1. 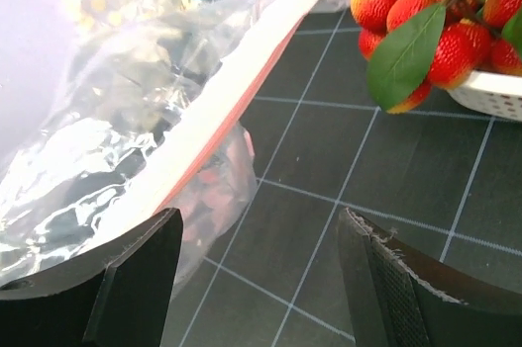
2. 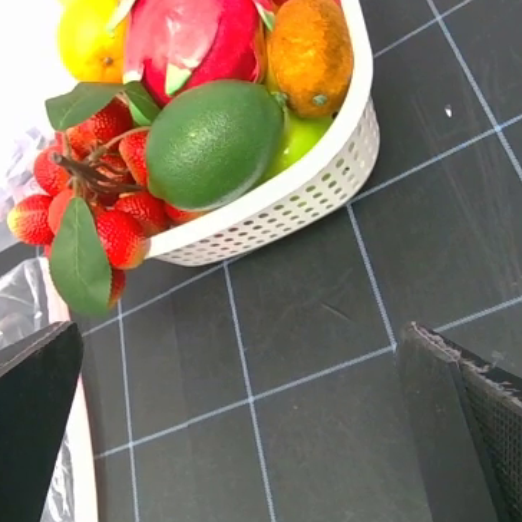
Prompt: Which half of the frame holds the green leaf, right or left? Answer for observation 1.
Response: right

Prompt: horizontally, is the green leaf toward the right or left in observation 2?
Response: left

